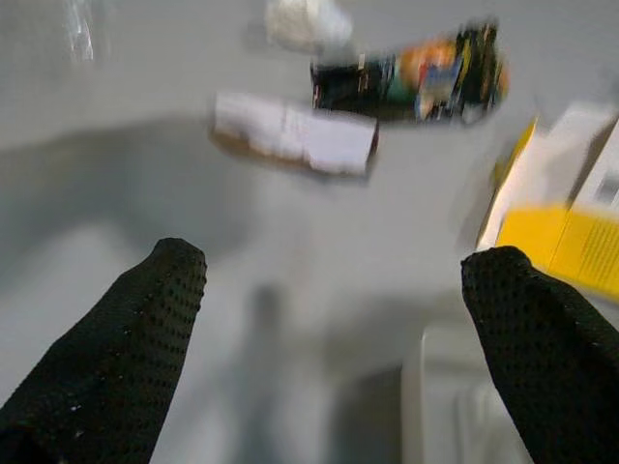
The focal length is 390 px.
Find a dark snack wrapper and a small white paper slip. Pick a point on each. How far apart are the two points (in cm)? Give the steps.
Dark snack wrapper: at (412, 83), depth ~ 20.7 cm
Small white paper slip: at (294, 135), depth ~ 19.6 cm
Gap in the image plane ~ 6.9 cm
Depth gap = 20.7 - 19.6 = 1.1 cm
Straight-line distance = sqrt(gap in the image plane**2 + depth gap**2) = sqrt(6.9**2 + 1.1**2) = 7.0 cm
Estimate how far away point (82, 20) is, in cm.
28.9
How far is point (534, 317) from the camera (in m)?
0.077
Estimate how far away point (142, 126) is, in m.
0.221
